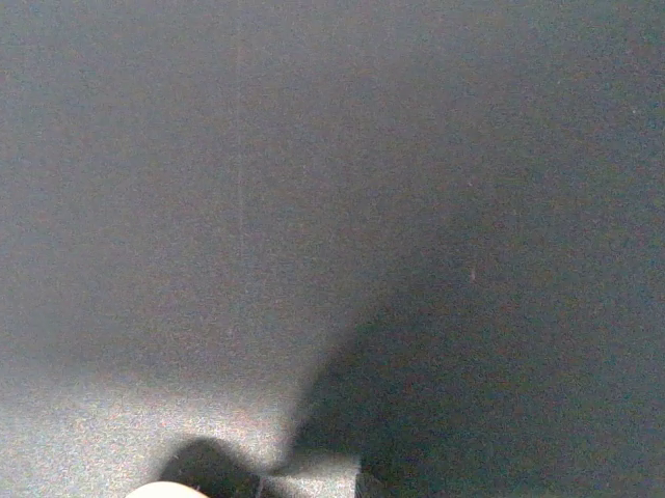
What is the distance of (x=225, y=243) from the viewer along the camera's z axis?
0.117 metres

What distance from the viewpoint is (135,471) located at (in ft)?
0.407

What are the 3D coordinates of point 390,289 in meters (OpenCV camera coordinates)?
(0.013, 0.010, 0.108)

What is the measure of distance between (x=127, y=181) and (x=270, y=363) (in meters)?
0.066

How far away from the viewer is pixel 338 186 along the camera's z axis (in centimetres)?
11.1

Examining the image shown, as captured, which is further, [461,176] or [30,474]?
[30,474]

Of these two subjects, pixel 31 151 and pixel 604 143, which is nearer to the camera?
pixel 604 143

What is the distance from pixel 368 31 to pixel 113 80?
2.89 inches

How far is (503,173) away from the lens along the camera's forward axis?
103 mm

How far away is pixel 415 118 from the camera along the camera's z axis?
107mm

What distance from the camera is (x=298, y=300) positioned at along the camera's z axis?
11.3 centimetres

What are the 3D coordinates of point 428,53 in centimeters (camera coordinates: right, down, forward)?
(2.2, -4.5, 10.6)

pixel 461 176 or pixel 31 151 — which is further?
pixel 31 151

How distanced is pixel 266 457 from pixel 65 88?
0.121m

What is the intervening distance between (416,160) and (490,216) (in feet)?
0.069

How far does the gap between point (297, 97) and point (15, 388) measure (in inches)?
4.92

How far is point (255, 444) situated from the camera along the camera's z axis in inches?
4.57

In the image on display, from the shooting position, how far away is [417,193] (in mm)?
107

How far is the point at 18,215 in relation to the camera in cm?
13.3

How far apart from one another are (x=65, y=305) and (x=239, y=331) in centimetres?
5.7

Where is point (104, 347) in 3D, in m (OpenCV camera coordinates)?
(-0.067, 0.029, 0.126)
